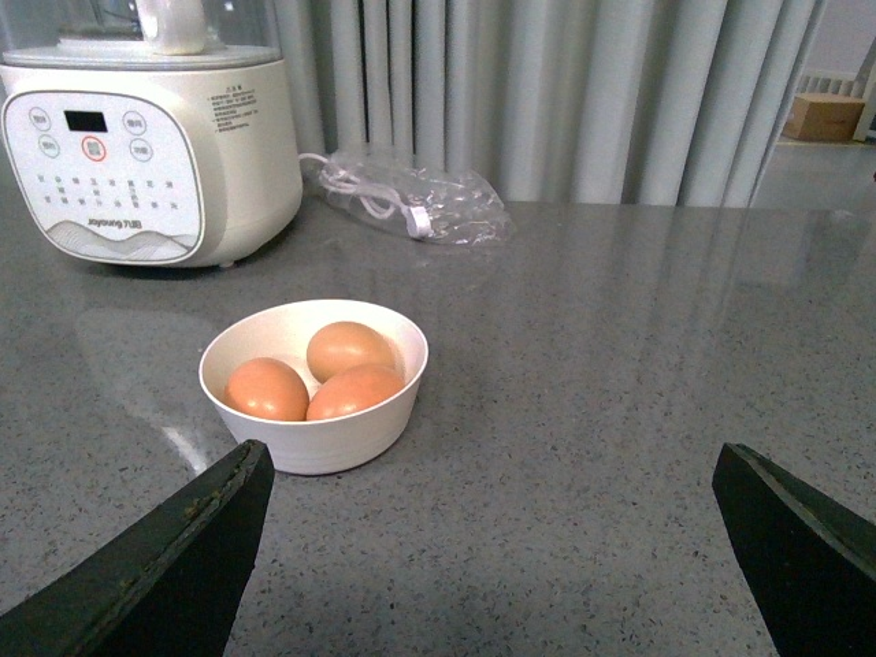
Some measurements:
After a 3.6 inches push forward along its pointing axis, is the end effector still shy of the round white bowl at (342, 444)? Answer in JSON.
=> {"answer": true}
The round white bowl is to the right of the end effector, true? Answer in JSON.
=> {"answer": false}
